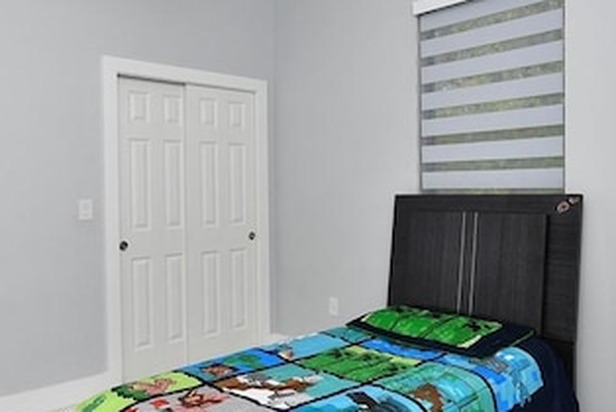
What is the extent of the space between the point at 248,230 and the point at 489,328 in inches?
80.4

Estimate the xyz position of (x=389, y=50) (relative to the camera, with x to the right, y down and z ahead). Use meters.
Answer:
(0.49, -0.94, 3.48)

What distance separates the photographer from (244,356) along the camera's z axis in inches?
93.2

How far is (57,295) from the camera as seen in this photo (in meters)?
3.20

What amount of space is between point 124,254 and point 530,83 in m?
2.46

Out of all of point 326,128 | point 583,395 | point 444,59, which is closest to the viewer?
point 583,395

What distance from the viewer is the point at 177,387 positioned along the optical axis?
1.98 m

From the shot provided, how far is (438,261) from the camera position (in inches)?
120

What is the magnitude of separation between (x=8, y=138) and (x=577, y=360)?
304cm

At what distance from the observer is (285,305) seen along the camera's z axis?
4188 millimetres

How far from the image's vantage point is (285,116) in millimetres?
4182

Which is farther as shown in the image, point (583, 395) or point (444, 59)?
point (444, 59)

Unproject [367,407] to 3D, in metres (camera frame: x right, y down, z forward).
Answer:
(0.18, 0.62, 1.79)

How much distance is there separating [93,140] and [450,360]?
232 cm

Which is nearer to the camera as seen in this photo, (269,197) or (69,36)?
(69,36)

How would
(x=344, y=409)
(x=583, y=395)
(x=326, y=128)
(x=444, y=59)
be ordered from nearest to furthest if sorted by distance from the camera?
(x=344, y=409) → (x=583, y=395) → (x=444, y=59) → (x=326, y=128)

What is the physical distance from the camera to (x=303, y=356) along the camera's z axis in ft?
7.74

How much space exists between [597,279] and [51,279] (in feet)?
9.12

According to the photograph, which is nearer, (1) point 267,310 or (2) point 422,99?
(2) point 422,99

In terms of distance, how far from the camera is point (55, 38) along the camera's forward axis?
317 centimetres

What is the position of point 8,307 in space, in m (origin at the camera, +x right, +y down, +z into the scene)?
(-1.59, 0.54, 3.03)

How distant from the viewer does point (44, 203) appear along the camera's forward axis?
3.14 meters

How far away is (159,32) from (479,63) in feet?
6.42
